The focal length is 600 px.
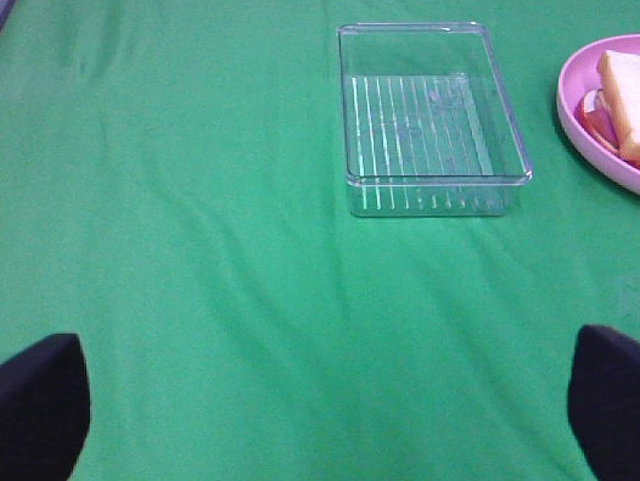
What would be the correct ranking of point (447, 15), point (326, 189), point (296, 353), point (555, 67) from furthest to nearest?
point (447, 15) → point (555, 67) → point (326, 189) → point (296, 353)

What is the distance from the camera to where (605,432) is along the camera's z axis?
0.360 ft

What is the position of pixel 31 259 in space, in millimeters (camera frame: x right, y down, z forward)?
(-203, 13, 429)

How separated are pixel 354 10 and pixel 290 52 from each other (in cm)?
10.1

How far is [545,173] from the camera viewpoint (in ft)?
1.605

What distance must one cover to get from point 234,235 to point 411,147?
0.170 meters

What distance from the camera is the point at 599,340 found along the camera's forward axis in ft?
0.364

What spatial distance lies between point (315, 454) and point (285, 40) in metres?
0.402

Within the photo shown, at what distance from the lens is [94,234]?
0.443 m

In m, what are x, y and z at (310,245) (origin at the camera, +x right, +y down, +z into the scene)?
(-0.007, 0.004, 0.441)

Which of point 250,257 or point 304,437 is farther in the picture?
point 250,257

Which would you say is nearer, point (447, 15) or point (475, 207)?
point (475, 207)

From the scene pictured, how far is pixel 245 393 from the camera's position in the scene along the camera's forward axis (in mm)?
373

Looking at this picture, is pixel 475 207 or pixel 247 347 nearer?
pixel 247 347

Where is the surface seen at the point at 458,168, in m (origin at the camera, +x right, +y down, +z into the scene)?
(0.113, -0.059, 0.490)

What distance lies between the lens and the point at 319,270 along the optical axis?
428 millimetres

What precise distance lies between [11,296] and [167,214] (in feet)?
0.381

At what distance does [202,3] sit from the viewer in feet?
2.065

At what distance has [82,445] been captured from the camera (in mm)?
121

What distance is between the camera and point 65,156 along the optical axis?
1.608 feet

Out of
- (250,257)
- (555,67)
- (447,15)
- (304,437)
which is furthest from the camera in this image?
(447,15)

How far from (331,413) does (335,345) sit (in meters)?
0.045

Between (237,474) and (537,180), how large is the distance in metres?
0.317
